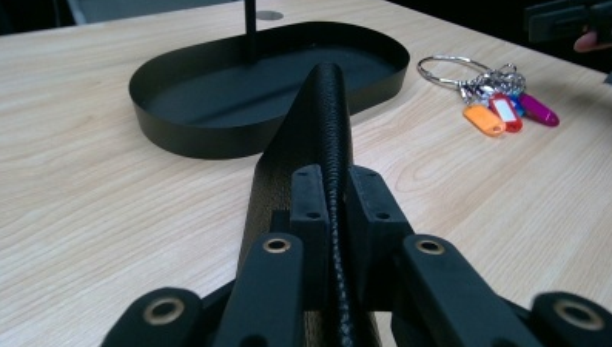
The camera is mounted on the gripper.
Prompt: What depth does the camera see the keys seen at (x=506, y=111) at? [inches] Format: JSON
Response: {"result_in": 12.9}

Prompt: Distance of the post seen at (x=250, y=19) from the lens? [inches] Format: JSON
Response: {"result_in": 13.8}

Prompt: In terms of depth, which comes first from the camera: pixel (x=437, y=201) or pixel (x=359, y=326)? Format: JSON
Response: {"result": "pixel (x=359, y=326)"}

Prompt: If I drew a straight line from the keys seen at (x=506, y=111) to the post seen at (x=250, y=19), how long would it be? [inches] Format: JSON
Response: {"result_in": 10.8}

Prompt: Is it pixel (x=527, y=62) or pixel (x=107, y=284) that's closer to the camera? Format: JSON
Response: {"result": "pixel (x=107, y=284)"}

Prompt: Is it pixel (x=324, y=242) or pixel (x=161, y=23) that's closer to the camera? Format: JSON
Response: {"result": "pixel (x=324, y=242)"}

